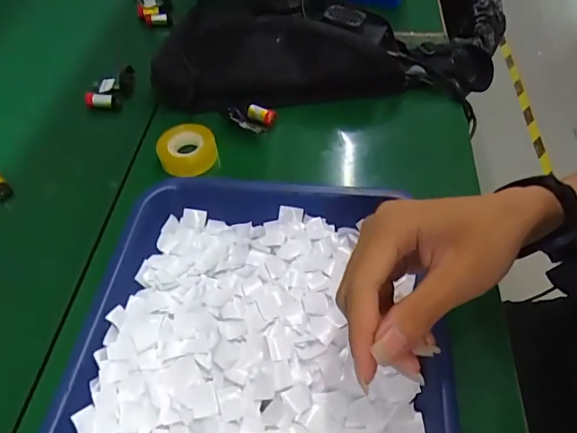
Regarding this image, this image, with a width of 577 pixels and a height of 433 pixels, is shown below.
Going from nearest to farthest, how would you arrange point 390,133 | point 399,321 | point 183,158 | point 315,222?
point 399,321 < point 315,222 < point 183,158 < point 390,133

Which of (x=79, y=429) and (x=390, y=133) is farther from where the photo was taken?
(x=390, y=133)

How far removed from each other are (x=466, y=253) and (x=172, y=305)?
208 millimetres

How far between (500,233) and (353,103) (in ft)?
0.999

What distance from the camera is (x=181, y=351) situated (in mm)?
298

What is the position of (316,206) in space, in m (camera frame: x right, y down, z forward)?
(0.024, -0.009, 0.375)

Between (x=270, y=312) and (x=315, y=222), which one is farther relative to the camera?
(x=315, y=222)

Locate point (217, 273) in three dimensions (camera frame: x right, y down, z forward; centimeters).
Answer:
(-5.5, 4.5, 34.3)

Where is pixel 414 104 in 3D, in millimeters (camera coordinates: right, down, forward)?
(146, -129, 504)

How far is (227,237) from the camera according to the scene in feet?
1.225

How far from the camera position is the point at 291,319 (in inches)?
12.12

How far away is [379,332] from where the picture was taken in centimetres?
21.1

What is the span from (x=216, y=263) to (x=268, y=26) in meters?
0.283

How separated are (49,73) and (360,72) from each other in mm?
468

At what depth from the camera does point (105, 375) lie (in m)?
0.294

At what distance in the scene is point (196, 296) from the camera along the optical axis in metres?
0.328

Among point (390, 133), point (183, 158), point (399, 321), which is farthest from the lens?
point (390, 133)

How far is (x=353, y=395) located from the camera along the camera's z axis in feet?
0.942

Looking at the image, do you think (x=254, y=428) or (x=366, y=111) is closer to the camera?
(x=254, y=428)

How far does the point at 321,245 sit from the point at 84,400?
20.1 centimetres

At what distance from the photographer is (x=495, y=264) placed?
0.231 m

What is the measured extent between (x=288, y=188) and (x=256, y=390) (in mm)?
168

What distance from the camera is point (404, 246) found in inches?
8.88
